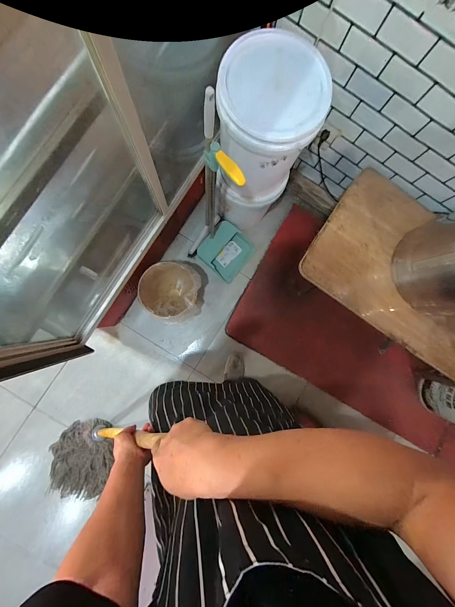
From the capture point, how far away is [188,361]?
133.0cm

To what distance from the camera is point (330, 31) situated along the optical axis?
737 mm

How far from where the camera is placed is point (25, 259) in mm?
699

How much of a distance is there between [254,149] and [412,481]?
82.9 cm

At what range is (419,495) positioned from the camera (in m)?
0.217

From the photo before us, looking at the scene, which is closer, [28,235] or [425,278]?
[28,235]

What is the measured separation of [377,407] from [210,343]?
3.803 ft

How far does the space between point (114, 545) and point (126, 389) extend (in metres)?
1.054

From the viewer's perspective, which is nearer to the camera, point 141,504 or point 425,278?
point 141,504

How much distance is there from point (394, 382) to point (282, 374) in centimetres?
70.3

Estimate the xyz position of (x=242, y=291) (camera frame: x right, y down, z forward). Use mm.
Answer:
(89, -69, 1407)

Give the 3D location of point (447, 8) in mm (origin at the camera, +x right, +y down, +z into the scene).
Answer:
(535, -715, 581)

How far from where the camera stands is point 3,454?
122.2 cm

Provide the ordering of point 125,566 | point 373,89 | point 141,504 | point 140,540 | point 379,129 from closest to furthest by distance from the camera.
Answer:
point 125,566 < point 140,540 < point 141,504 < point 373,89 < point 379,129

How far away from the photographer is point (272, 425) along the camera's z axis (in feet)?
1.741

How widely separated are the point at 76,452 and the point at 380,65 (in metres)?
2.013

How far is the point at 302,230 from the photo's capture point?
1.425 meters

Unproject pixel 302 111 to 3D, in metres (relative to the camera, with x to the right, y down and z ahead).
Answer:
(0.219, -0.561, 0.699)

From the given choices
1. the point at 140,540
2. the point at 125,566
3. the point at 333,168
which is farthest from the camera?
the point at 333,168

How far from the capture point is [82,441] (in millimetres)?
1215

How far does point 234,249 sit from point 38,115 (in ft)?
3.339

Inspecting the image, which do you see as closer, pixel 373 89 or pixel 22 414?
pixel 373 89

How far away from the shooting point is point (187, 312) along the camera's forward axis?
1101 millimetres
